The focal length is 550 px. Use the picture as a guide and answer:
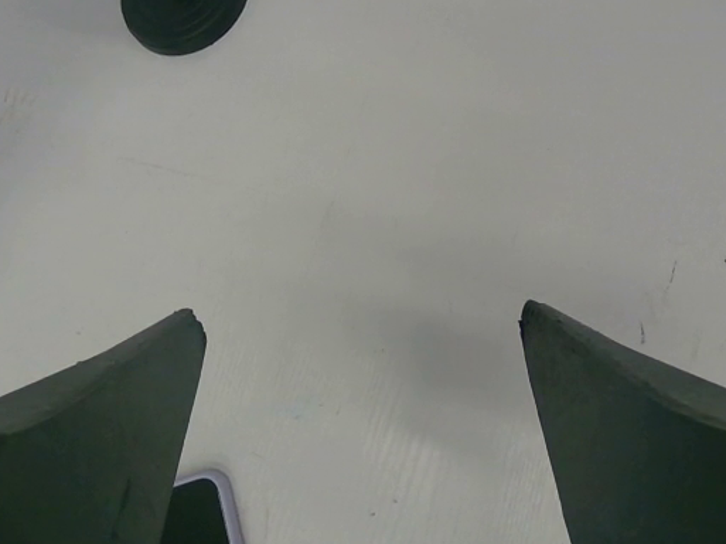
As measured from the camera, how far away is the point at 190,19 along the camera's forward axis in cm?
44.0

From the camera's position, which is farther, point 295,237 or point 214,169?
point 214,169

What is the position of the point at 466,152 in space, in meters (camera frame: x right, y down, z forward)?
(0.072, -0.084, 0.382)

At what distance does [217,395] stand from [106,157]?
0.717 ft

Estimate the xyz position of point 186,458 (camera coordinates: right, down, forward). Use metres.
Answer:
(-0.122, 0.128, 0.383)

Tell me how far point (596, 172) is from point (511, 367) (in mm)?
140

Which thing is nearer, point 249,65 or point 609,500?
point 609,500

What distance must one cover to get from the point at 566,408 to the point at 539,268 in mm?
251

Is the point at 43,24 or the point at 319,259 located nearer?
the point at 319,259

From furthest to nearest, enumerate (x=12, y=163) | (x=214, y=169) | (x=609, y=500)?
(x=12, y=163) → (x=214, y=169) → (x=609, y=500)

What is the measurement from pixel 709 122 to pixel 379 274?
0.776 ft

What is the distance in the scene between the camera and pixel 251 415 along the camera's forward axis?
1.244 ft

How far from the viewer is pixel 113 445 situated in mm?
99

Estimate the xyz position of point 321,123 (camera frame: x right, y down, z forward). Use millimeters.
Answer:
(-31, -111, 411)

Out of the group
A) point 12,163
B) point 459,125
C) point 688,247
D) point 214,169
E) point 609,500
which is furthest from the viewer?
point 12,163

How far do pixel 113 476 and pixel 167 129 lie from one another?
391mm

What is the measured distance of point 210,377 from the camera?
0.391 m

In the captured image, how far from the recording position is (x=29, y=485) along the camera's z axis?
75 millimetres

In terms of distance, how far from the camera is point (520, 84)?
1.257ft

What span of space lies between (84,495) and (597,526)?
91 mm

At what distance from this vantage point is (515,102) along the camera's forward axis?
0.381 meters

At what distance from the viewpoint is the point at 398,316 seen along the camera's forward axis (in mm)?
370

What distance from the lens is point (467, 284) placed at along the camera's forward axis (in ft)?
1.196
